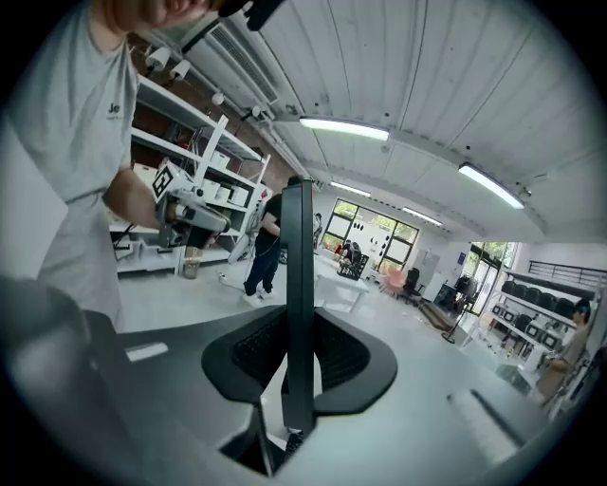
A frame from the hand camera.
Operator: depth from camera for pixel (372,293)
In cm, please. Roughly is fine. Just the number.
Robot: 375
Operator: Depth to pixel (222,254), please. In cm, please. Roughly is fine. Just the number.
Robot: 223
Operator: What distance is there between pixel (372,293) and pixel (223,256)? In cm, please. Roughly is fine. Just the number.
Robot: 389
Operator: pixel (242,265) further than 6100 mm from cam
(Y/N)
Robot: N
